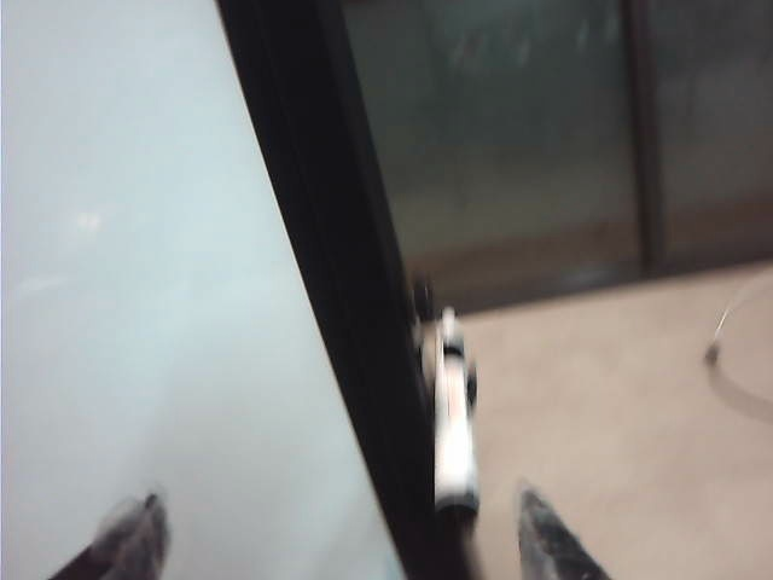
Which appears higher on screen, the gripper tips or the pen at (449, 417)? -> the pen at (449, 417)
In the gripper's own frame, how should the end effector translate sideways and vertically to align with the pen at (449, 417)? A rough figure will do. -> 3 centimeters to the right; 8 centimeters down
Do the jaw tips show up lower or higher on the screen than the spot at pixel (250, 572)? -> higher
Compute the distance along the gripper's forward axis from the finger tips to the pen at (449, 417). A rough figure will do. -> 10 centimeters
